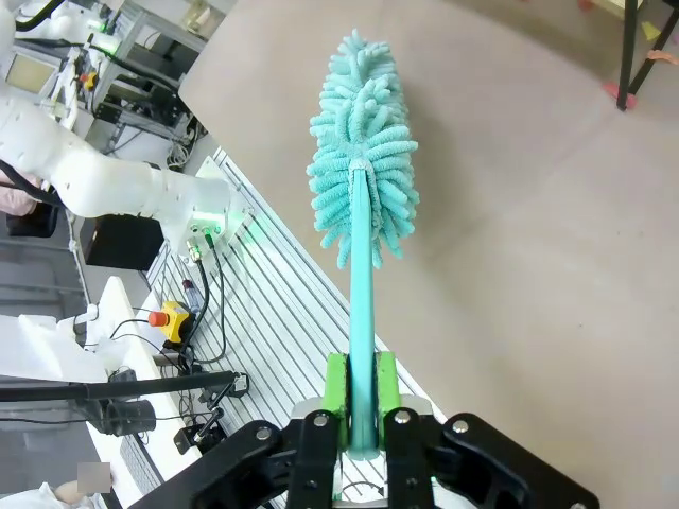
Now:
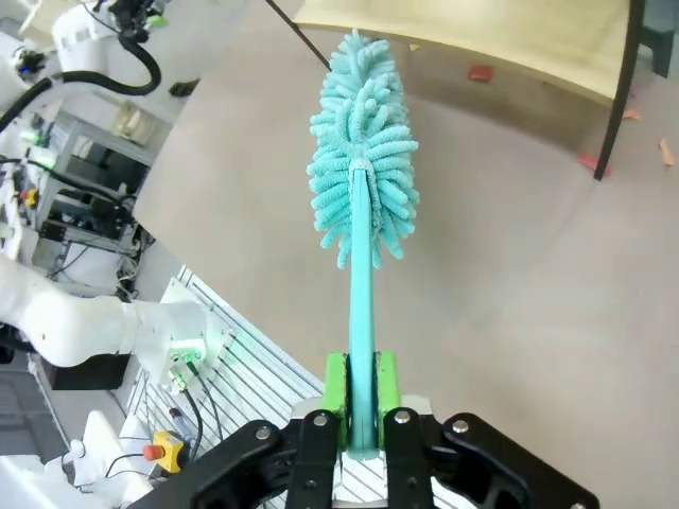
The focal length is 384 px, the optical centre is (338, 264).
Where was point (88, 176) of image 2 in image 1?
[151, 65]
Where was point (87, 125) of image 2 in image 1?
[153, 16]
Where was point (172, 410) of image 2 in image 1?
[185, 282]
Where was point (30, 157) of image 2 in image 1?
[92, 42]
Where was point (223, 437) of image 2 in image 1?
[225, 312]
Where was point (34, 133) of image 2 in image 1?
[101, 21]
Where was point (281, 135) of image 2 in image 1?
[322, 27]
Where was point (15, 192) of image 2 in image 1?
[75, 75]
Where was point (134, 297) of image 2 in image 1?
hidden
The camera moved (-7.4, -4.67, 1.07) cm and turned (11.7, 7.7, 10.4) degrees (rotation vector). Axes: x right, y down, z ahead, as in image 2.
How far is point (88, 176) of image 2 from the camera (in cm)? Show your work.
In image 1: (151, 65)
Lens distortion: too large to triangulate
Depth by eye ≈ 202.6 cm
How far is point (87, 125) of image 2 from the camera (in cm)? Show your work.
In image 1: (153, 16)
Lens distortion: too large to triangulate
Depth by eye ≈ 159.2 cm
